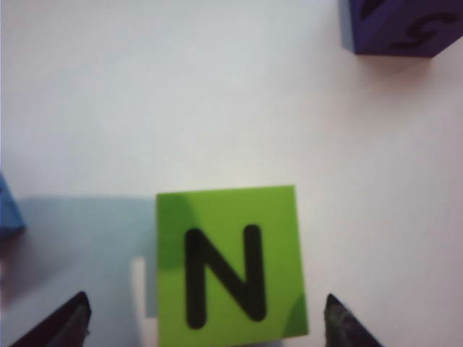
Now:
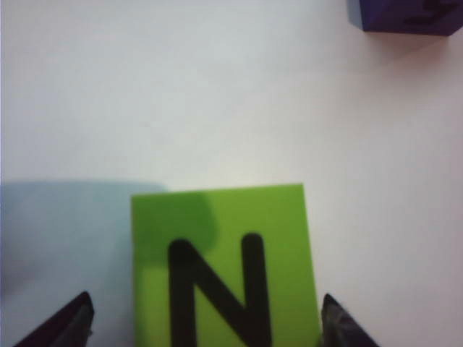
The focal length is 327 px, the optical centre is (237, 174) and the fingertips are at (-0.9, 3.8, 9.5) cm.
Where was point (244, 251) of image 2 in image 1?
[245, 239]
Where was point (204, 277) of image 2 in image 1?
[213, 259]
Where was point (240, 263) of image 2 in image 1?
[242, 248]
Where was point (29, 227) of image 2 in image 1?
[61, 228]
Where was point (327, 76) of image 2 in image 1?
[322, 93]
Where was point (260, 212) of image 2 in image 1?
[259, 208]
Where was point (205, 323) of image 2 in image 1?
[214, 294]
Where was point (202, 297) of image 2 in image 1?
[211, 274]
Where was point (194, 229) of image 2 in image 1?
[205, 221]
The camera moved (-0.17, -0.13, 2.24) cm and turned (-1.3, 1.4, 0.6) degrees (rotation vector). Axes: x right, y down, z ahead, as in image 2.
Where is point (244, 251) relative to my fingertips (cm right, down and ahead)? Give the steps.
Match in image 1: (245, 239)
Lens distortion: small
With the camera's turn undone = (245, 239) rotated by (1.3, -1.4, -0.6) degrees = (238, 231)
Shift in y = 231 − 251 = -20 px
Pixels from centre = 231 − 174 = 57 px
Depth = (focal length × move down − pixels from centre × move ahead) / shift = (327 × (-0.13) − 57 × 2.24) / (-20) = (-42.51 − 127.68) / (-20) = -170.19 / (-20) = 8.5 cm
Right of the camera = (x − centre x) × depth / focal length = (244 − 237) × 8.5 / 327 = 0.2 cm
Down from the camera = (y − centre y) × depth / focal length = (251 − 174) × 8.5 / 327 = 2.0 cm
From the fingertips = (right, down, depth) − fingertips = (0.2, 2.0, 8.5) − (-0.9, 3.8, 9.5) = (1.1, -1.8, -1.0) cm
Between the fingers? no
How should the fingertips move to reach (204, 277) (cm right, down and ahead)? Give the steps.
Match in image 1: (213, 259)
Lens distortion: small
With the camera's turn undone = (213, 259) rotated by (1.3, -1.4, -0.6) degrees = (206, 252)
Shift in y = 252 − 277 = -25 px
Pixels from centre = 252 − 174 = 78 px
Depth = (focal length × move down − pixels from centre × move ahead) / shift = (327 × (-0.13) − 78 × 2.24) / (-25) = (-42.51 − 174.72) / (-25) = -217.23 / (-25) = 8.7 cm
Right of the camera = (x − centre x) × depth / focal length = (204 − 237) × 8.7 / 327 = -0.9 cm
Down from the camera = (y − centre y) × depth / focal length = (277 − 174) × 8.7 / 327 = 2.7 cm
From the fingertips = (right, down, depth) − fingertips = (-0.9, 2.7, 8.7) − (-0.9, 3.8, 9.5) = (0.0, -1.1, -0.8) cm
Between the fingers? maybe
